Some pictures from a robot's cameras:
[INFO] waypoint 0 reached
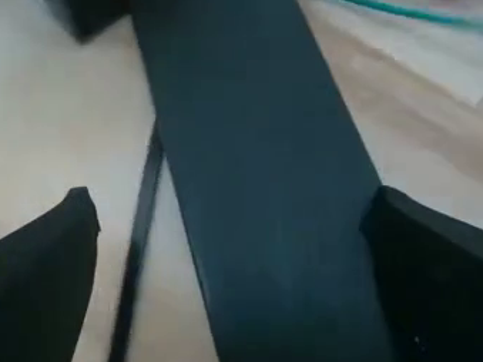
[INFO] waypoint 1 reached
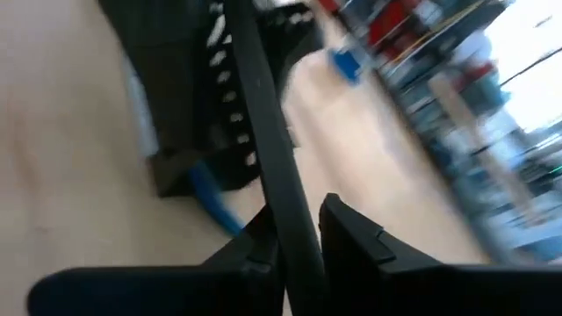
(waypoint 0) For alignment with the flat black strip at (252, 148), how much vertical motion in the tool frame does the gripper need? 10mm up
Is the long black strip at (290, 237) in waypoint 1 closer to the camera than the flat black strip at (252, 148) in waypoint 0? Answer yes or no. Yes
